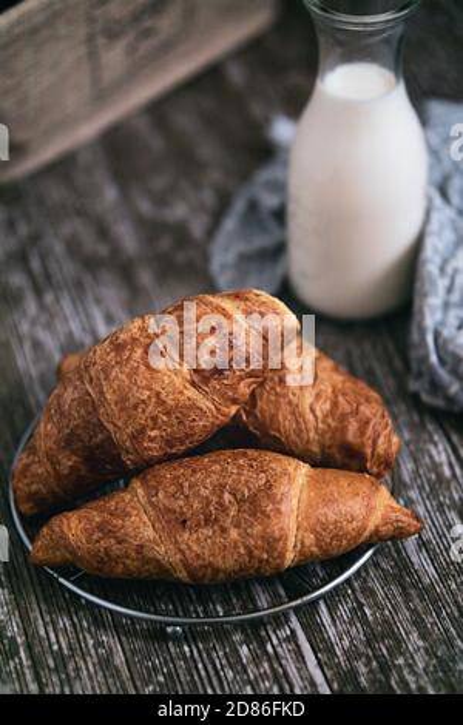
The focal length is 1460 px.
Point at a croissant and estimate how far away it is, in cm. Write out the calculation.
Pixel: (223, 519)
Opposite edges: (34, 543), (411, 512)
Apparent size = sqrt((411 - 34)^2 + (543 - 512)^2) = 378 px
Physical size ≈ 16.5 cm
Depth = focal length * physical size / apparent size = 1460 * 16.5 / 378 = 63.7 cm
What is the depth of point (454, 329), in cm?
75.9
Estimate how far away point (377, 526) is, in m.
0.649
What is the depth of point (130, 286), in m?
0.859
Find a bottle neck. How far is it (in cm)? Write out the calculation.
Pixel: (360, 47)
Opposite edges: (318, 43), (402, 51)
Apparent size = sqrt((402 - 318)^2 + (51 - 43)^2) = 84 px
Physical size ≈ 4.2 cm
Depth = focal length * physical size / apparent size = 1460 * 4.2 / 84 = 73.0 cm
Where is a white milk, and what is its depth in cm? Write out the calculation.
Pixel: (357, 193)
Opposite edges: (351, 316), (363, 64)
Apparent size = sqrt((363 - 351)^2 + (316 - 64)^2) = 252 px
Physical size ≈ 13.3 cm
Depth = focal length * physical size / apparent size = 1460 * 13.3 / 252 = 77.1 cm
